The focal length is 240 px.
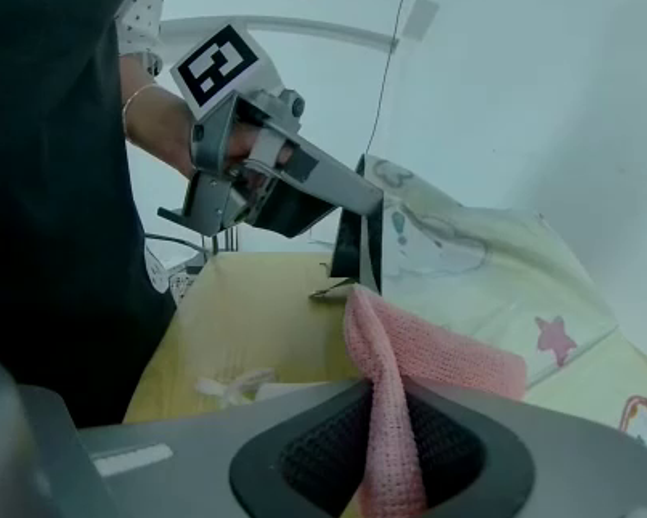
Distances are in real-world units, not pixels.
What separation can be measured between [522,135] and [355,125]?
77.6cm

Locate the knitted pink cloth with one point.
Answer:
[392,400]

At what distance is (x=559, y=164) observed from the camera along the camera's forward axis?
30.5 cm

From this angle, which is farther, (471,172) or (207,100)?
(471,172)

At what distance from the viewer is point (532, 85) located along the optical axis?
0.337 meters

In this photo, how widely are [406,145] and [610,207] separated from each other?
0.868m

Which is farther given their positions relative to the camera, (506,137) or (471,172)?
(471,172)

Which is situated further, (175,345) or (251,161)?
(175,345)

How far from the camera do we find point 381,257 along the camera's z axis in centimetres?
15.5

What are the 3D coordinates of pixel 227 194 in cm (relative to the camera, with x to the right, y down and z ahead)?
(-7.6, -4.9, 18.9)

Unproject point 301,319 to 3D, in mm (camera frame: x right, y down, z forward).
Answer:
(-25, 66, 263)

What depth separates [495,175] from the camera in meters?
0.486

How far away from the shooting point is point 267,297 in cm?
30.0

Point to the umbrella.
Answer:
(561,319)

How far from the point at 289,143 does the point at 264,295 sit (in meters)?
0.192

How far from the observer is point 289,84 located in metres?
0.937

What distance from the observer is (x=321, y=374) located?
0.196 metres

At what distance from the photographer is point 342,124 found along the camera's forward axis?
3.359 feet

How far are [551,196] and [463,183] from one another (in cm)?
30.1
